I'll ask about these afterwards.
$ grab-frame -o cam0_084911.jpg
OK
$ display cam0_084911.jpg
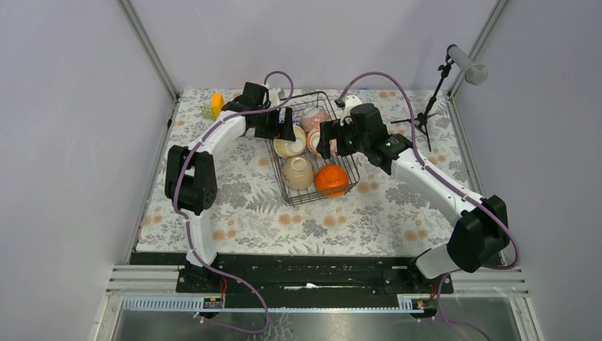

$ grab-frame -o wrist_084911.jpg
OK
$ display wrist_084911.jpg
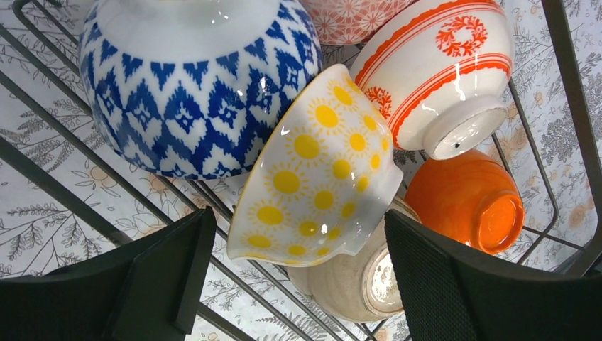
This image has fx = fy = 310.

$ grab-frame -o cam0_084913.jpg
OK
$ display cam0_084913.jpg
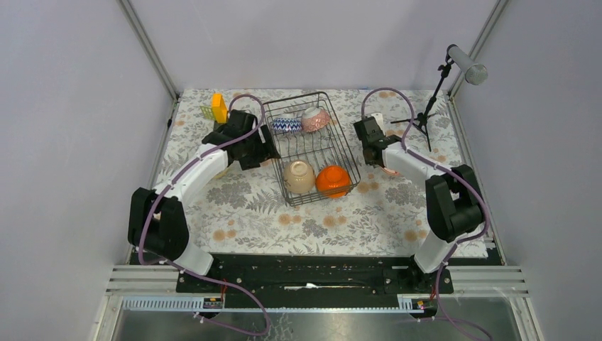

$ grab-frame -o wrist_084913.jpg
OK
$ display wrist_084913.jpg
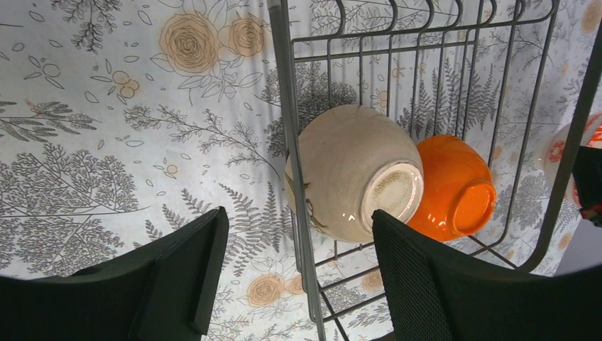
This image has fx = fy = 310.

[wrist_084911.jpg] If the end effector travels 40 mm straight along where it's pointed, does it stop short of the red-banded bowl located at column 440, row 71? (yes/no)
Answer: Yes
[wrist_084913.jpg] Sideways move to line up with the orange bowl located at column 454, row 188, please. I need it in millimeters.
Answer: Right by 138 mm
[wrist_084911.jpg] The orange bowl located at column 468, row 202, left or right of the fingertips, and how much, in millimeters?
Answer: Right by 138 mm
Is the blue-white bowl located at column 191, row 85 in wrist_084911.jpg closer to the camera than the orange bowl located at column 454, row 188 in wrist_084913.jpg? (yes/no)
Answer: Yes
